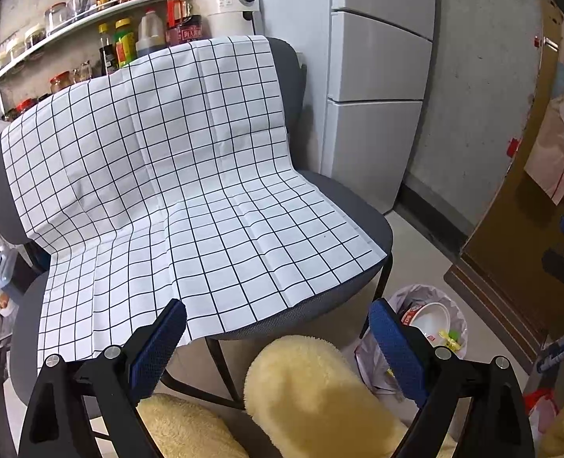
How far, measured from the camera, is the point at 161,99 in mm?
385

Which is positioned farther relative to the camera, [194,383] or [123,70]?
[194,383]

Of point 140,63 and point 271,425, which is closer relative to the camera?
point 271,425

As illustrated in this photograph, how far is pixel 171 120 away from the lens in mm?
418

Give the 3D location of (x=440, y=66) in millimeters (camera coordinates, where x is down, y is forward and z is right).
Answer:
(-657, 650, 642)

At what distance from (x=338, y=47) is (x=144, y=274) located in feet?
2.124

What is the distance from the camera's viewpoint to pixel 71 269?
1.229 feet

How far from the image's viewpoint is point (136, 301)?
31.2 cm

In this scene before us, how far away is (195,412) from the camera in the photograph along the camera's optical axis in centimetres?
28.7

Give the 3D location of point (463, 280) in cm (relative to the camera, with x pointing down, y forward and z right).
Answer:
(22.4, 84.8, 81.8)

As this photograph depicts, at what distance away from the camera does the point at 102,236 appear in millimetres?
445

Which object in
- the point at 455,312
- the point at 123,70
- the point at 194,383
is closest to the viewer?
the point at 123,70

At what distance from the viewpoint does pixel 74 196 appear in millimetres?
350

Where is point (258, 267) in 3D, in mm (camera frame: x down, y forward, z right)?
(59, 374, -37)

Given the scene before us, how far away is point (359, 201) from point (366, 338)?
341 millimetres

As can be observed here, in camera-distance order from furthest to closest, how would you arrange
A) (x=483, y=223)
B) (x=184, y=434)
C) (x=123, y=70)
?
(x=483, y=223) → (x=123, y=70) → (x=184, y=434)

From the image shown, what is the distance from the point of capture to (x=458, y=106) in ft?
2.227

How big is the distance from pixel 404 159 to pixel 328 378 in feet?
3.102

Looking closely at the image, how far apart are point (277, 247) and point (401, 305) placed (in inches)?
15.61

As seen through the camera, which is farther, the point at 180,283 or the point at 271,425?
the point at 180,283

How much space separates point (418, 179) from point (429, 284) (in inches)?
19.52

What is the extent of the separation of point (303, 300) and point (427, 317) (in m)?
0.412

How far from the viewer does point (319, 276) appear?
14.20 inches
